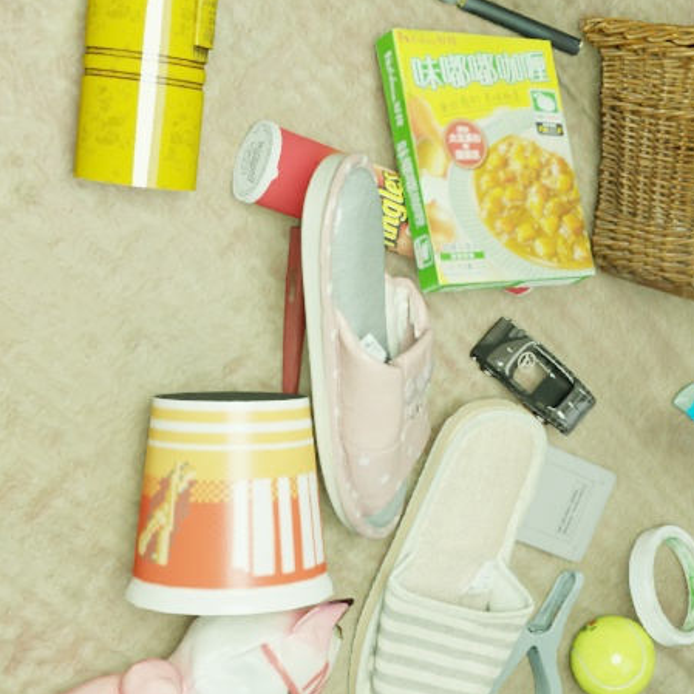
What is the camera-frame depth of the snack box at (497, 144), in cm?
93.0
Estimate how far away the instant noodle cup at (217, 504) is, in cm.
87.0
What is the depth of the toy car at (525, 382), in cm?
100.1
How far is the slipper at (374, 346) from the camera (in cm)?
88.9
